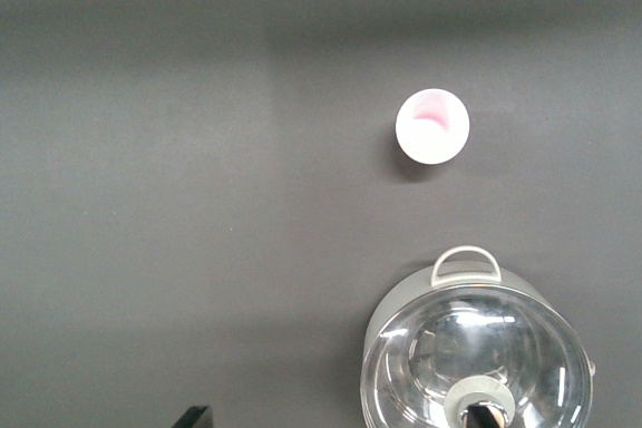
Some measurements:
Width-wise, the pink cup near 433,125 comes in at 8 cm.
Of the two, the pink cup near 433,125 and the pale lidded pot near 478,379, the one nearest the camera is the pale lidded pot.
